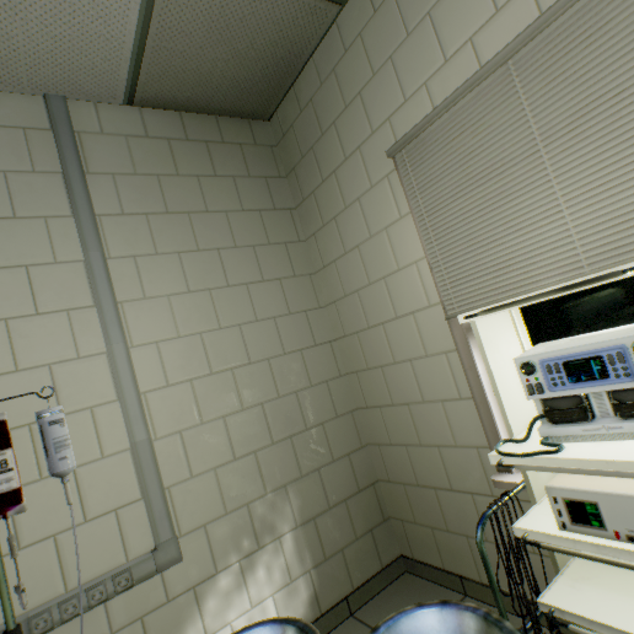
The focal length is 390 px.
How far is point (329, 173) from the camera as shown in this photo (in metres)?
2.52

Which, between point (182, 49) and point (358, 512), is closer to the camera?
point (182, 49)

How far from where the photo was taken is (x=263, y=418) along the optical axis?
7.70 feet

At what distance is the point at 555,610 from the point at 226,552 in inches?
61.0

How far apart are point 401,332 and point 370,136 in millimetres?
1104

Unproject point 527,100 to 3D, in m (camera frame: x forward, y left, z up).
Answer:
(1.51, -0.79, 0.81)

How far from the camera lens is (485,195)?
66.9 inches

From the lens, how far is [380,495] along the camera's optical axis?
2.65m

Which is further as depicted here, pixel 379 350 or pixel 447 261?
pixel 379 350

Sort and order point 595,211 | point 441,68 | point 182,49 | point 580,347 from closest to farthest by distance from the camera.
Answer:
1. point 580,347
2. point 595,211
3. point 441,68
4. point 182,49

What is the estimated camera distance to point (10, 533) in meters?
0.91

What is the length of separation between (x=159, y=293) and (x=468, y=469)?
1.93 metres

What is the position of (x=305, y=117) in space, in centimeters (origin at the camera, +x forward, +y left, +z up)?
(261, 8, 131)

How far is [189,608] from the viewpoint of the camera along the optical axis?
1.89 metres

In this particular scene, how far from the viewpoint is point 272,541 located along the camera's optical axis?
219 centimetres

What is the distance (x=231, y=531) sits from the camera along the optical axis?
82.2 inches

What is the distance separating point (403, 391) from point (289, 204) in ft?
5.04

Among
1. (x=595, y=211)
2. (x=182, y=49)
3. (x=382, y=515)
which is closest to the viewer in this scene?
(x=595, y=211)

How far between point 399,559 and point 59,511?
2046 millimetres

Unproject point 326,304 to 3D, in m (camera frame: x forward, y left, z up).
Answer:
(2.80, -0.06, 0.09)

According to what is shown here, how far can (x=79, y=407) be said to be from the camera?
6.10ft

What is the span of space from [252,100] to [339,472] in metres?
2.53

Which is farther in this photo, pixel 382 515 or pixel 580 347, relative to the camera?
pixel 382 515
